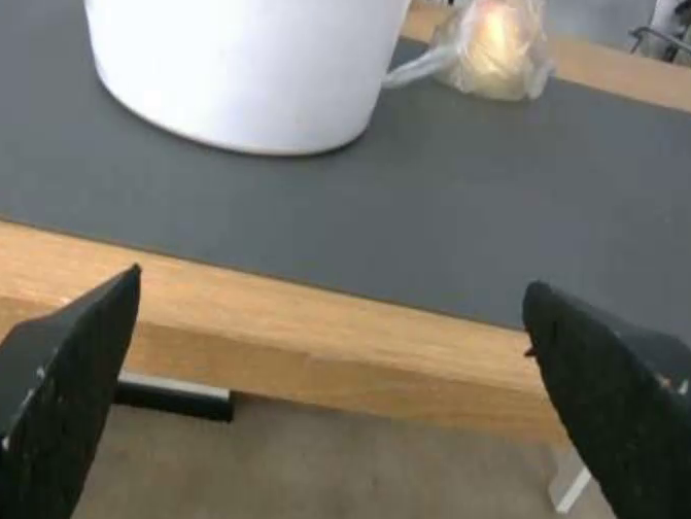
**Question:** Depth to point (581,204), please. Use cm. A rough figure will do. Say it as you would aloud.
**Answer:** thirty-seven centimetres

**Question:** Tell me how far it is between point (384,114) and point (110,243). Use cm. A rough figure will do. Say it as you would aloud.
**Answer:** twenty-three centimetres

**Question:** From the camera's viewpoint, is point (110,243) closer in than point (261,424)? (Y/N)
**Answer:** Y

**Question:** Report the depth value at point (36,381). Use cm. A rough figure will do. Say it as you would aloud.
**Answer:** eight centimetres

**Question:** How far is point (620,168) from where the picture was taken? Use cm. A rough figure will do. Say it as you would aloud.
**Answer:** forty-four centimetres

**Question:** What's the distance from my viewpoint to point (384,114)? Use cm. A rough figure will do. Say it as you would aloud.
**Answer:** thirty-nine centimetres

